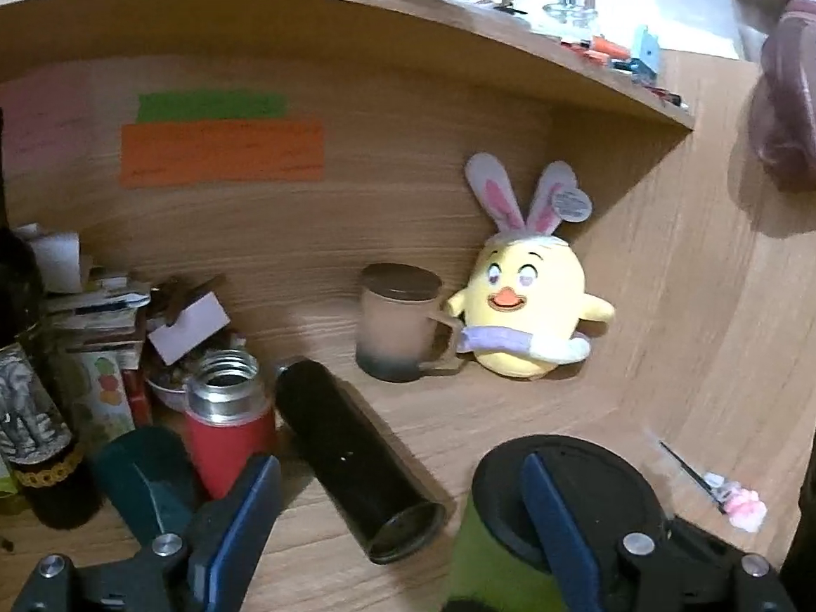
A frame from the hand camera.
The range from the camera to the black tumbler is 30.0 cm.
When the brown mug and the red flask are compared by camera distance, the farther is the brown mug.
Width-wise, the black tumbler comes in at 5.8 cm.
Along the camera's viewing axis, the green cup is 11.1 cm out.
